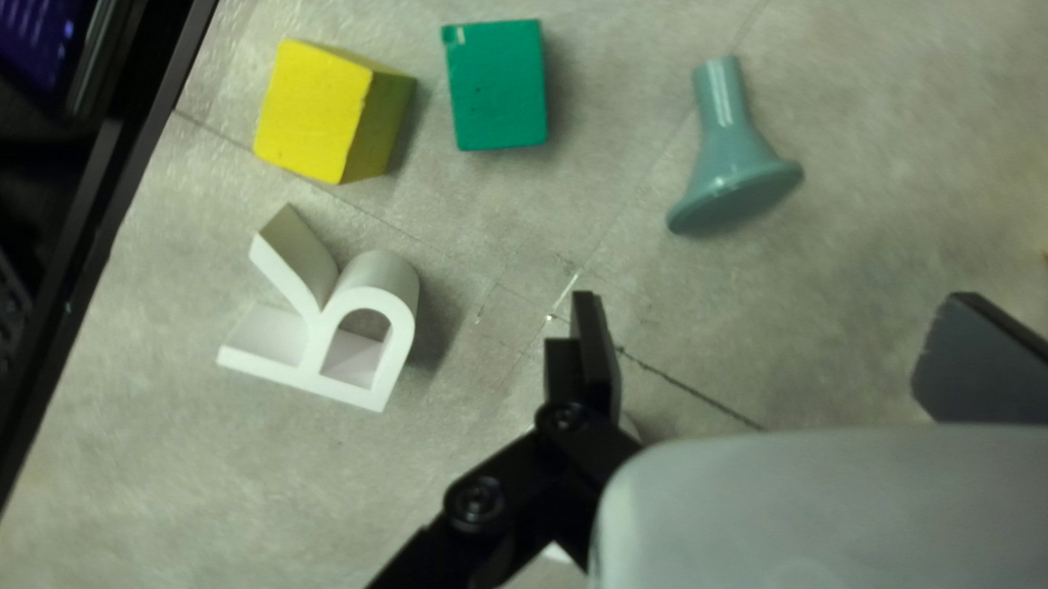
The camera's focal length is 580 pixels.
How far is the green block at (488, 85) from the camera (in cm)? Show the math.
Physical size: about 3.2 cm
Endpoints: (449, 88), (545, 81)
Size in the image = sqrt((545 - 449)^2 + (88 - 81)^2) = 96 px
Depth = focal length * physical size / size in the image = 580 * 3.2 / 96 = 19.3 cm
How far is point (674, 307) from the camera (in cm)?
27.3
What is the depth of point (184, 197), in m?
0.228
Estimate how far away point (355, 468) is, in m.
0.290
